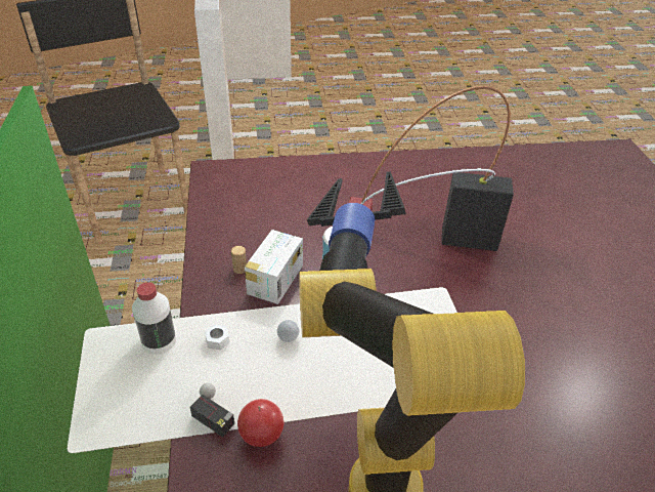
From the camera's viewpoint, the closer of the cylinder at (x=238, y=259) and the bottle at (x=154, y=320) is the bottle.
Ranking the surface at (x=469, y=196) and the surface at (x=166, y=339) by depth, the farther comes out as the surface at (x=469, y=196).
In this image, the depth of the box at (x=274, y=267) is roughly 1.111 m.
The nut at (x=218, y=341) lies at roughly 1.043 m from the camera.
The surface at (x=536, y=387) appears at a camera distance of 1.014 m.
The depth of the surface at (x=300, y=247) is 1.175 m.
In this photo, of the surface at (x=528, y=309) and the surface at (x=421, y=403), the more distant one is the surface at (x=528, y=309).
